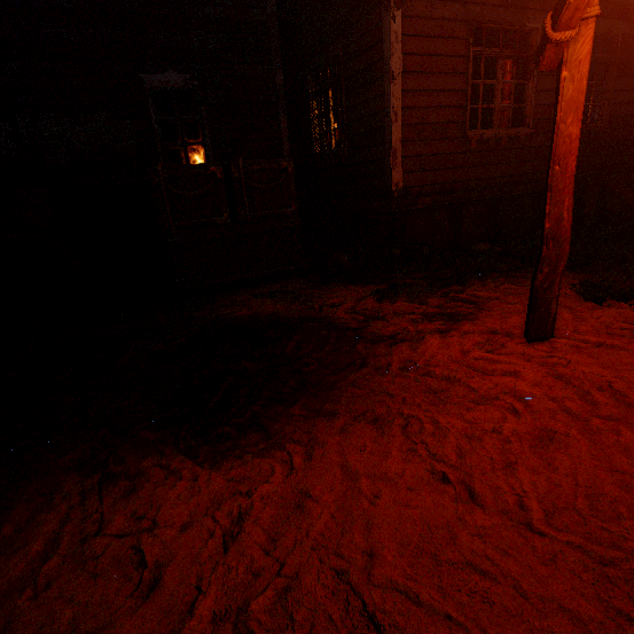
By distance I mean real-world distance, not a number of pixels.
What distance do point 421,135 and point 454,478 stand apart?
5020 mm

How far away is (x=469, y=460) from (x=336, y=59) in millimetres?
6606

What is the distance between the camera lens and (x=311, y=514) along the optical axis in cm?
166

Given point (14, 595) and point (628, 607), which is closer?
point (628, 607)

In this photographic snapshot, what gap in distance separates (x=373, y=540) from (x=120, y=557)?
107cm

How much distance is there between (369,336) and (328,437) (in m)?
1.46

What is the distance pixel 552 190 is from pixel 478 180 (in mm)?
3764

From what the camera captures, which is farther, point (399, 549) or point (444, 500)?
point (444, 500)

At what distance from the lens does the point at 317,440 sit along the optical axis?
2.16 meters

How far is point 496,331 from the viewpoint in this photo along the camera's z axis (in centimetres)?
336

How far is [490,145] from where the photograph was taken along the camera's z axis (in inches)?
232

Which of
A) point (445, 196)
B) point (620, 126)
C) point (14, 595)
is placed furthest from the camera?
point (620, 126)

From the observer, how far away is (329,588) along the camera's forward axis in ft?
4.54

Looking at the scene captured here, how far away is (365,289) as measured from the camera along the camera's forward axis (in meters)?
4.92

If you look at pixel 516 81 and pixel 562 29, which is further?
pixel 516 81

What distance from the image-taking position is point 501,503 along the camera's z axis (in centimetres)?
166

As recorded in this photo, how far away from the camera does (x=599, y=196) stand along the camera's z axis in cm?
670

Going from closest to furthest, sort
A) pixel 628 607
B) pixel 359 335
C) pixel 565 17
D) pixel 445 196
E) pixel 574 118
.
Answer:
pixel 628 607 < pixel 565 17 < pixel 574 118 < pixel 359 335 < pixel 445 196

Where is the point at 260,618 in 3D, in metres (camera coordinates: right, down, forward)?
(-0.20, 1.05, 1.30)

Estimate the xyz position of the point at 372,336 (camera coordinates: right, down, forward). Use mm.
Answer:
(517, 183, 3466)

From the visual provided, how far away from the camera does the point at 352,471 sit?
6.29 ft

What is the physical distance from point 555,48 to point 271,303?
351 centimetres

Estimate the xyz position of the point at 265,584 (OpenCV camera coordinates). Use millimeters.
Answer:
(-197, 1016, 1410)
